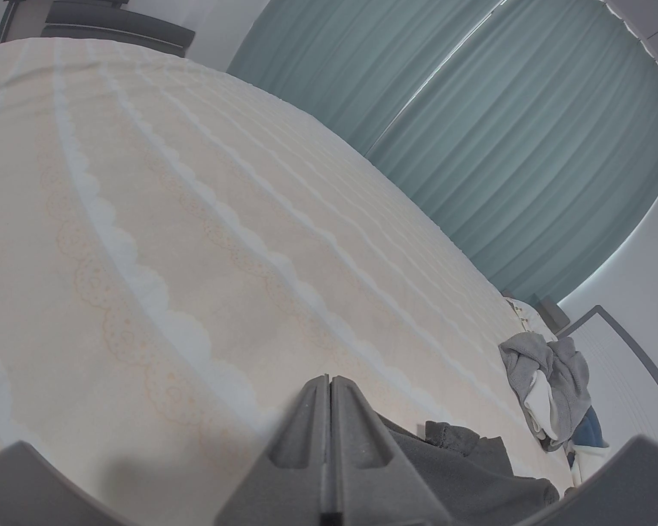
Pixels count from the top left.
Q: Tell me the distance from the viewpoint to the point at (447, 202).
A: about 130 cm
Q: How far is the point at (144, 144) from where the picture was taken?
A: about 14 cm
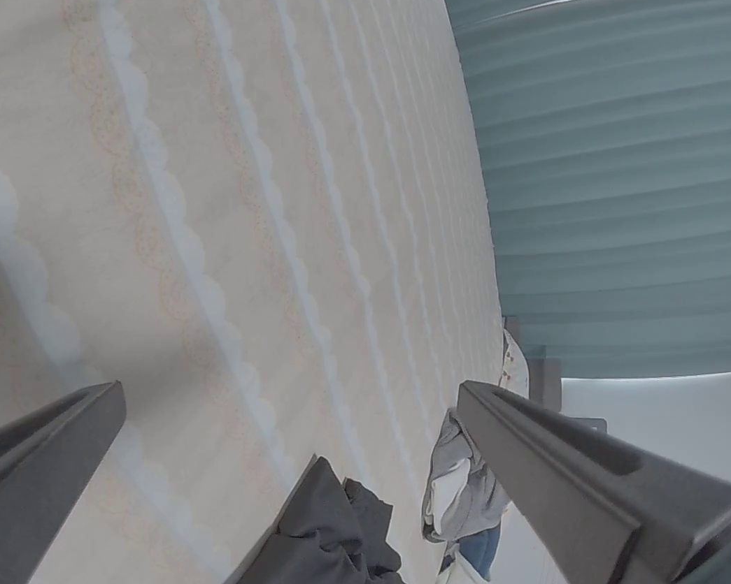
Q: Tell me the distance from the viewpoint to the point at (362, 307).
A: about 34 cm
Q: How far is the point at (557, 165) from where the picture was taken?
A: about 138 cm
